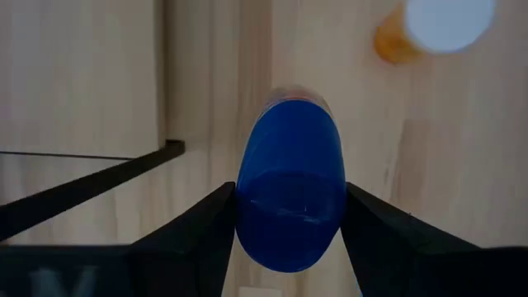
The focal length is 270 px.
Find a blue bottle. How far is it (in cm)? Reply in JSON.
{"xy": [290, 185], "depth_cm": 8.5}
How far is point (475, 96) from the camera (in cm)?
20.8
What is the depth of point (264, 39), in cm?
21.4
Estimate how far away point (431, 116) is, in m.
0.213
